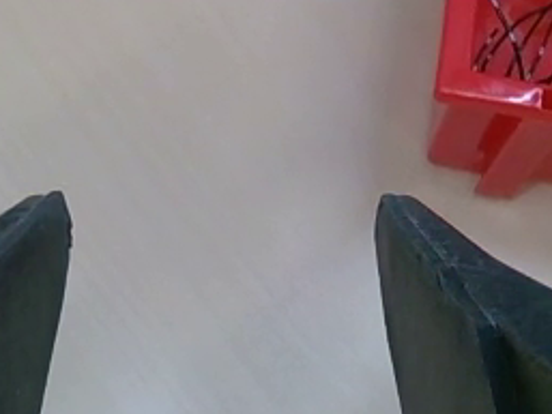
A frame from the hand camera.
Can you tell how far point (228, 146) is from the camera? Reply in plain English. Close to 330 mm.
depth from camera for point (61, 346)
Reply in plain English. 307 mm from the camera.
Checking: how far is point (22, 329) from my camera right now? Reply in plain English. Maybe 120 mm.
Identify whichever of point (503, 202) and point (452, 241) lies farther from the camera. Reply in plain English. Point (503, 202) is the farther one.
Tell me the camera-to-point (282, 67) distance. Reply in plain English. It's about 340 mm away.
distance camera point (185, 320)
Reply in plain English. 309 mm.
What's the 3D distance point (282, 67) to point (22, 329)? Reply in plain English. About 236 mm.
